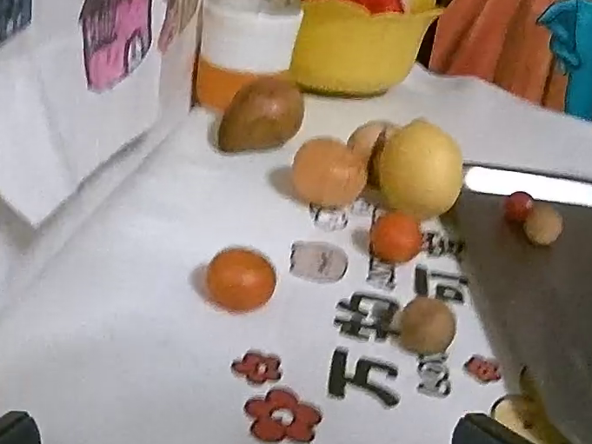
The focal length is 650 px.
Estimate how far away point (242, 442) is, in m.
0.241
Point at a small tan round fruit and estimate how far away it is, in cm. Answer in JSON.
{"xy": [425, 324], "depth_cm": 29.0}
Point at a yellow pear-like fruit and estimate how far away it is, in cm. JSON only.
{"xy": [421, 159], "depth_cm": 39.2}
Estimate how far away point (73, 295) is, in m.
0.303
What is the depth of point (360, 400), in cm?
26.8
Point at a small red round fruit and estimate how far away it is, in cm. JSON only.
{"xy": [517, 206], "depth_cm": 42.5}
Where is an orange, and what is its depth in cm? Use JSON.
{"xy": [242, 281], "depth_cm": 30.2}
